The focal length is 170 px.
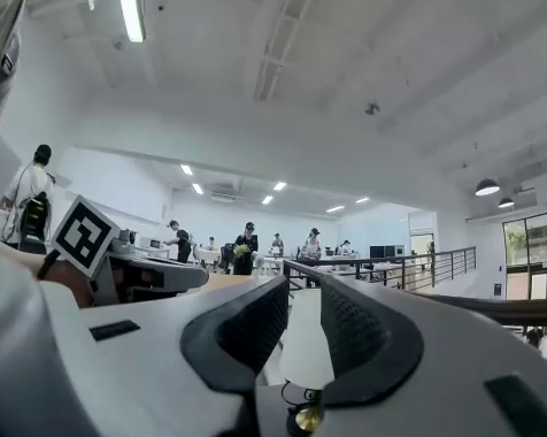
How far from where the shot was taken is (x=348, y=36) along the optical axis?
135.9 centimetres

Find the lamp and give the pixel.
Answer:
[302, 342]

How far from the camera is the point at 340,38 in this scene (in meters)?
1.420

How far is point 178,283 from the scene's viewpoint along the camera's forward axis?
0.219 m

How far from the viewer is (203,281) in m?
0.257

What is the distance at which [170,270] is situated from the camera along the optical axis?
214 mm

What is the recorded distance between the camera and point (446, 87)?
58.02 inches
